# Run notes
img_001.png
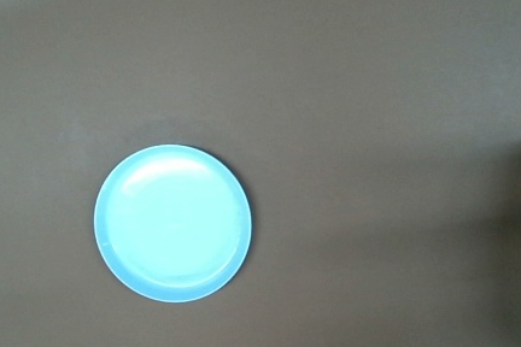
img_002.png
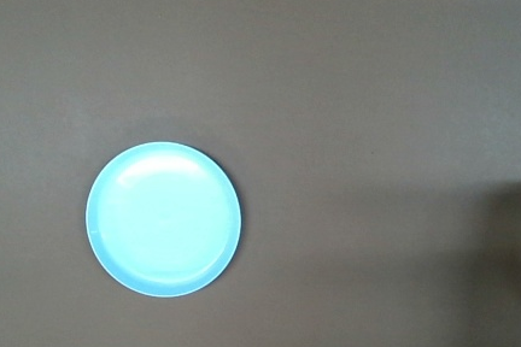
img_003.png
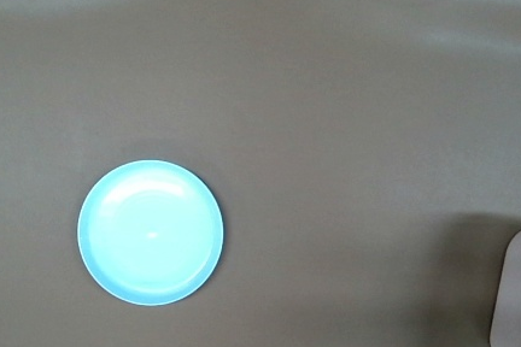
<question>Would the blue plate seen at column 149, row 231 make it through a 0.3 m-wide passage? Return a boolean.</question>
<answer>true</answer>
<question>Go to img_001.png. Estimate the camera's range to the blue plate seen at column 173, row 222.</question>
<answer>0.558 m</answer>
